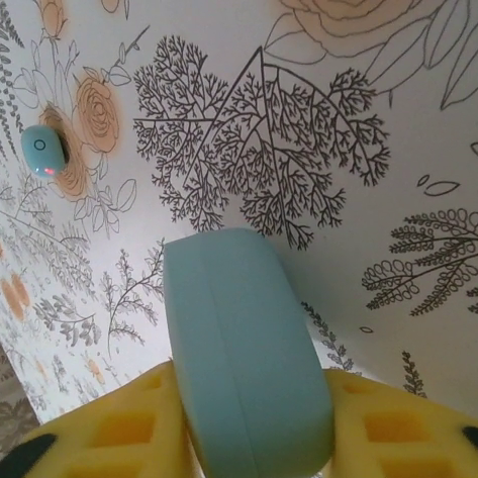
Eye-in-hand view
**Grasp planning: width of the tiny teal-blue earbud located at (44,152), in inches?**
0.6 in, roughly.

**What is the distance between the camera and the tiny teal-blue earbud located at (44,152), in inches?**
The camera is 6.3 in from the tiny teal-blue earbud located at (44,152).

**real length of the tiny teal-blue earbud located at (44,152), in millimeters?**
I'd put the tiny teal-blue earbud located at (44,152) at 21 mm.

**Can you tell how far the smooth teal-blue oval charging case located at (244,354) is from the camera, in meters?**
The depth is 0.074 m.

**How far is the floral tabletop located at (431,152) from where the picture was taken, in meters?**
I'd say 0.072 m.

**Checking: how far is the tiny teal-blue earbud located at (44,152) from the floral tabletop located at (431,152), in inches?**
They're about 5.9 in apart.

